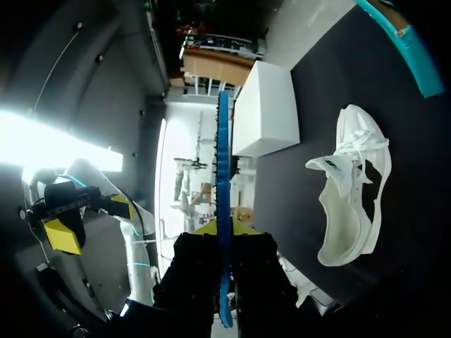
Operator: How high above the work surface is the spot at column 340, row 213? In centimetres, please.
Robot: 6.7
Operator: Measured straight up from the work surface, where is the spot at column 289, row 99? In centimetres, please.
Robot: 2.9
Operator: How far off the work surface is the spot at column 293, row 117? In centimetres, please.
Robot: 2.3
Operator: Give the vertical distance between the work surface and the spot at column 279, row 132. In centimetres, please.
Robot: 8.2
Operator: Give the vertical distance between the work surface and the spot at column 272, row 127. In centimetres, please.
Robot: 10.6
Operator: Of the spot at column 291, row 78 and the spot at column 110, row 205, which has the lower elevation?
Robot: spot at column 291, row 78
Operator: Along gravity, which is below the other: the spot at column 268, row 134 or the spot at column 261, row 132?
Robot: spot at column 268, row 134
